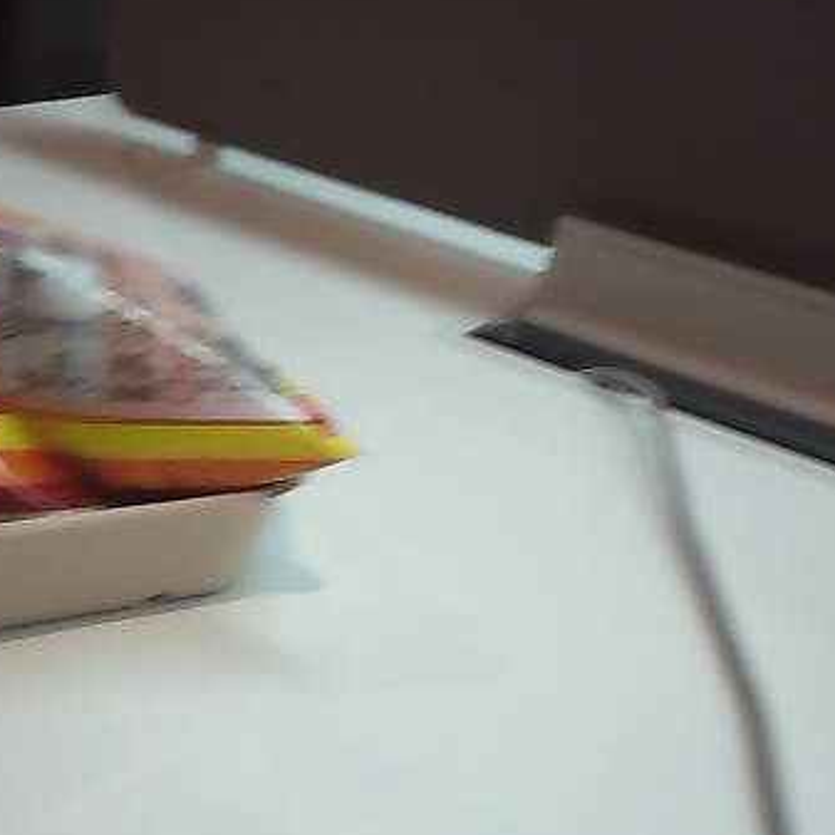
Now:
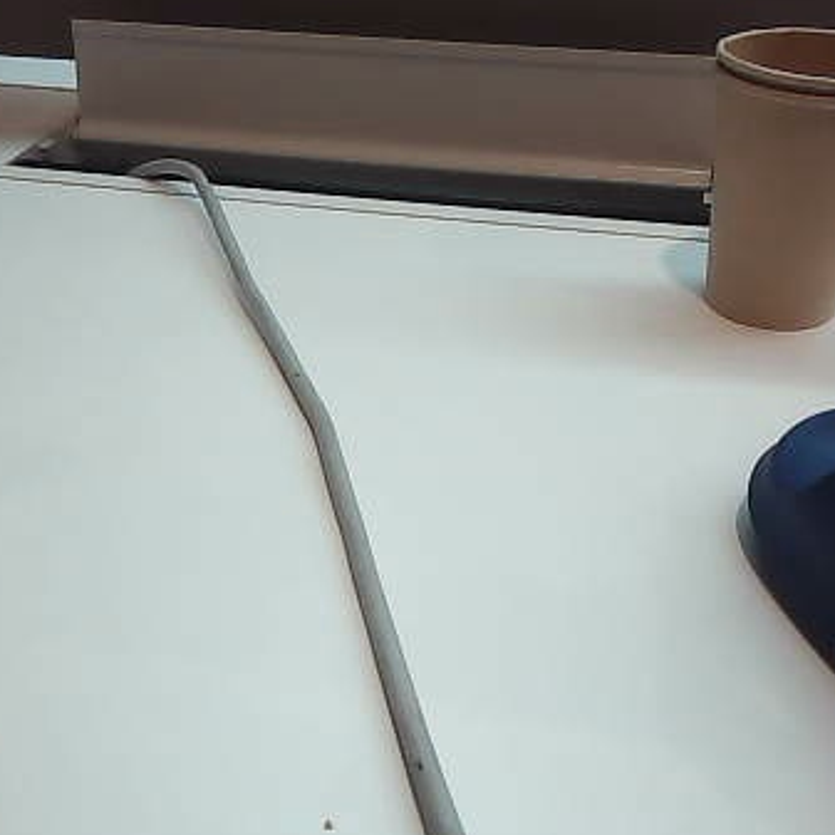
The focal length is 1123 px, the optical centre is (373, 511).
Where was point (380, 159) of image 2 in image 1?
[830, 421]
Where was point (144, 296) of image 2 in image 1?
[585, 508]
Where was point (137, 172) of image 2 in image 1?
[592, 375]
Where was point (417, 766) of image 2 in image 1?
out of view
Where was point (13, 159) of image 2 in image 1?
[473, 330]
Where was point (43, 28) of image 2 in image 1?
[527, 214]
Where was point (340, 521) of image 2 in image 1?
out of view
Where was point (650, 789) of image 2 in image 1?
out of view
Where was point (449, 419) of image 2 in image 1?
out of view
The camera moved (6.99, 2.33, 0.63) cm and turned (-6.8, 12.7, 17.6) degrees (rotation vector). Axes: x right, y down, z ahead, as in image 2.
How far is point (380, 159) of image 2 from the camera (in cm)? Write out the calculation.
Same point in image 1: (830, 421)
Lens distortion: small
Without the rotation = (830, 421) rotated by (6.8, -12.7, -17.6) degrees = (504, 203)
Parallax in x = 504 - 380 = 124 px
Pixels from centre = 504 - 373 = 131 px
Depth = (focal length * move right - pixels from centre * move ahead) / parallax = (1123 * 6.99 - 131 * 0.63) / 124 = (7849.77 - 82.53) / 124 = 7767.24 / 124 = 62.6 cm
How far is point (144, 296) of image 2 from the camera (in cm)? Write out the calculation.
Same point in image 1: (585, 508)
Lens distortion: small
Without the rotation = (585, 508) rotated by (6.8, -12.7, -17.6) degrees = (307, 351)
Parallax in x = 307 - 144 = 163 px
Pixels from centre = 307 - 373 = -66 px
Depth = (focal length * move right - pixels from centre * move ahead) / parallax = (1123 * 6.99 - (-66) * 0.63) / 163 = (7849.77 - (-41.58)) / 163 = 7891.35 / 163 = 48.4 cm
